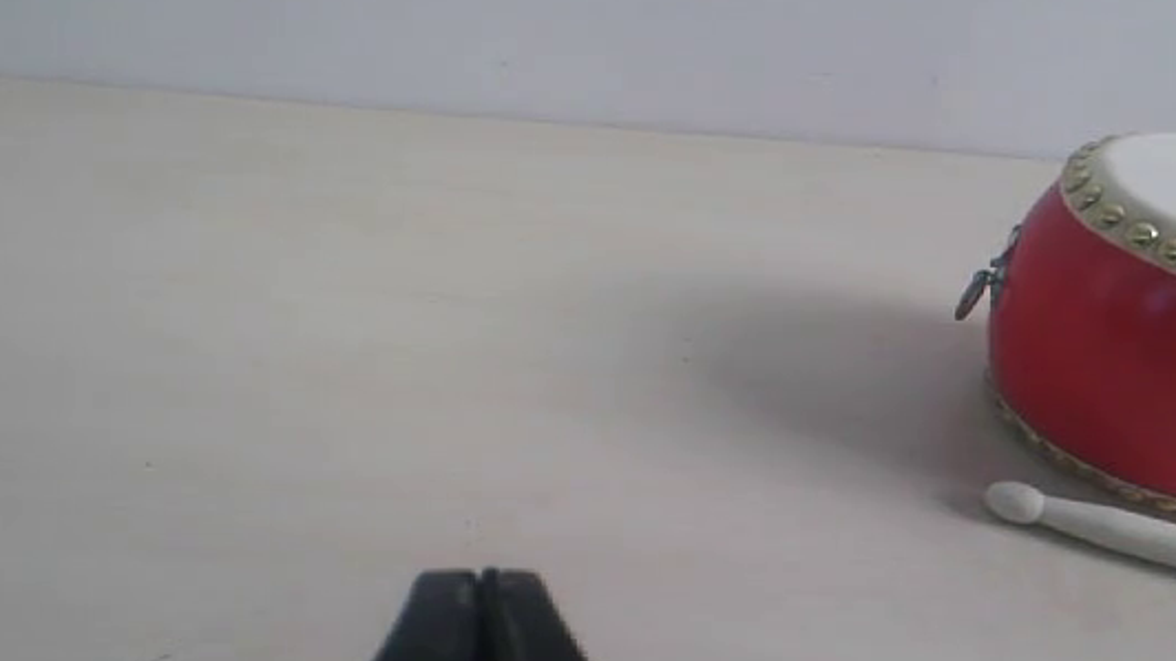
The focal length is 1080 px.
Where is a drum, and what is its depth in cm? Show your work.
Position in the image: (1101, 332)
Endpoints: (1073, 153), (1073, 463)
Apparent size = 463 - 153 = 310 px
Actual size ≈ 11.8 cm
Distance = focal length * actual size / apparent size = 1080 * 11.8 / 310 = 41.1 cm
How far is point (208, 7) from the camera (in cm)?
66.0
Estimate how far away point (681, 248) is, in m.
0.558
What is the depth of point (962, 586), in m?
0.374
